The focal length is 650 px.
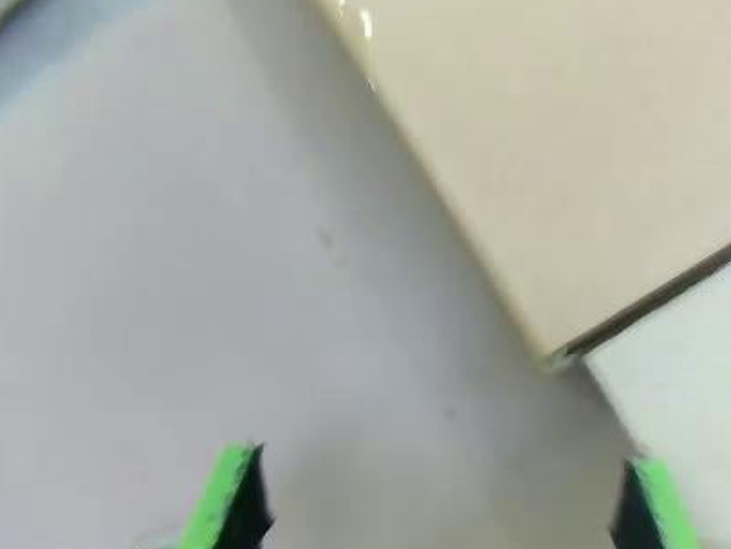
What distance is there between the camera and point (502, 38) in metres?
0.17

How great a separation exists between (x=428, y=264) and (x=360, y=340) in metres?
0.04

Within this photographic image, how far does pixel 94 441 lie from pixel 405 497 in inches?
6.10

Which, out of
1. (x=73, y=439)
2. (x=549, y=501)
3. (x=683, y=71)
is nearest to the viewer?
(x=683, y=71)

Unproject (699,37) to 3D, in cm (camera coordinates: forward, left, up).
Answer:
(15.1, -8.8, 6.4)

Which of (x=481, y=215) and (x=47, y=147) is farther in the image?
(x=47, y=147)

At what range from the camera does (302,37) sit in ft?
1.00

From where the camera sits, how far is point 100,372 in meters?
0.30

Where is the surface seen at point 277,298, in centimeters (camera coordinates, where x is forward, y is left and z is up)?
(28.9, 3.9, -1.1)

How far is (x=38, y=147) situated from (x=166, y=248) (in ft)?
0.36

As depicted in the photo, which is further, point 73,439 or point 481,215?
point 73,439

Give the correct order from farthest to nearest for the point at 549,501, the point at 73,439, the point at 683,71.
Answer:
the point at 73,439 > the point at 549,501 > the point at 683,71

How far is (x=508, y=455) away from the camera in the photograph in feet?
0.85

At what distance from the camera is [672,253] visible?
151 mm

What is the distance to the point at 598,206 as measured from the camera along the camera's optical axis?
0.519 ft

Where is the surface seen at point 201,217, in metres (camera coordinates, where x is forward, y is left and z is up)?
(0.302, 0.078, 0.027)

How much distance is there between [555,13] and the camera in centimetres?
16.4

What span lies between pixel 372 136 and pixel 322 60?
0.05m

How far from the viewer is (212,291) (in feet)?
0.97

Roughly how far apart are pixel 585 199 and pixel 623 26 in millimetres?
50

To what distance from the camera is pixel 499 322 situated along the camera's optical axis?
0.881 ft

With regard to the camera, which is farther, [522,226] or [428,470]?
[428,470]

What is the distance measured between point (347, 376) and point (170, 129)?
0.15m
